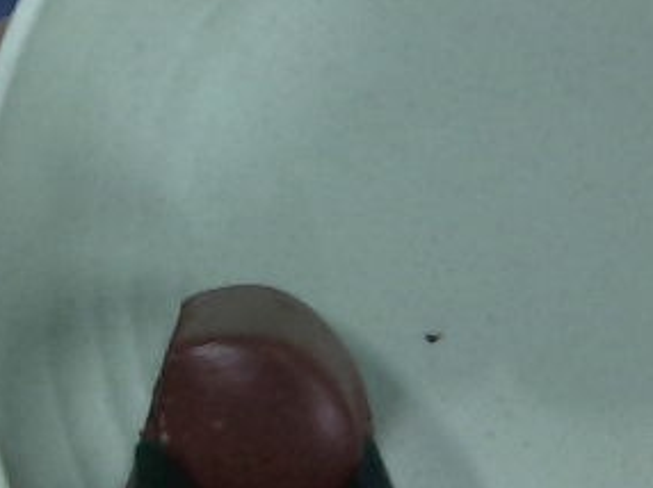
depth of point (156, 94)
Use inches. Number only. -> 7
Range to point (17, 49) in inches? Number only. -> 6
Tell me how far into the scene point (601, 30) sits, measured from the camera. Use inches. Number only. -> 7
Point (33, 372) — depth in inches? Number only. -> 7
